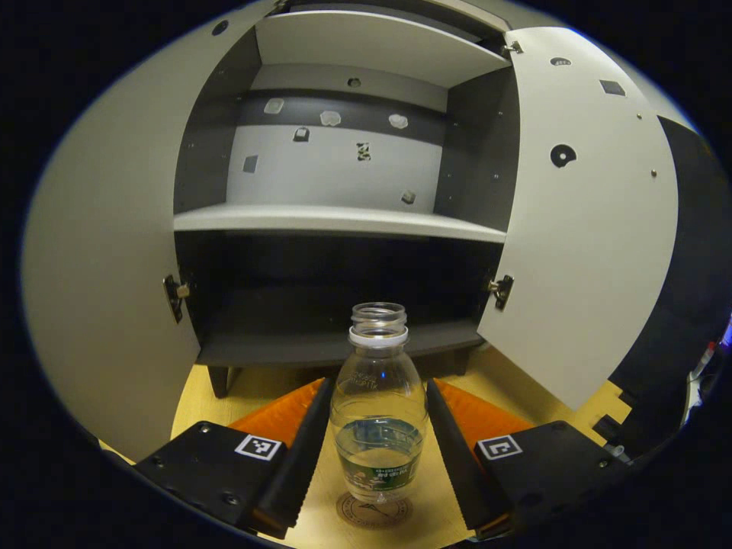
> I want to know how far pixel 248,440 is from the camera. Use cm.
6.4 centimetres
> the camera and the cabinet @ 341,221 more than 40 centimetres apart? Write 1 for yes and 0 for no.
0
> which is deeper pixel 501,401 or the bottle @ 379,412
Pixel 501,401
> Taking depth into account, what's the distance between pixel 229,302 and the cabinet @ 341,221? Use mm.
281 millimetres
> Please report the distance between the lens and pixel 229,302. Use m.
0.382 metres
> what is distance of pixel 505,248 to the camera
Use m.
0.316 metres
